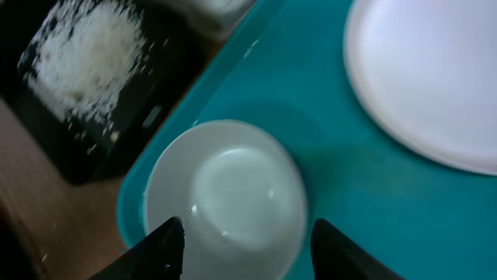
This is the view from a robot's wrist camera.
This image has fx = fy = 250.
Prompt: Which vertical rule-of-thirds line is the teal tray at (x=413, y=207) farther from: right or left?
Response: left

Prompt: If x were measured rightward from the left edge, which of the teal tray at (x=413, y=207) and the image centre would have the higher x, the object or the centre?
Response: the object

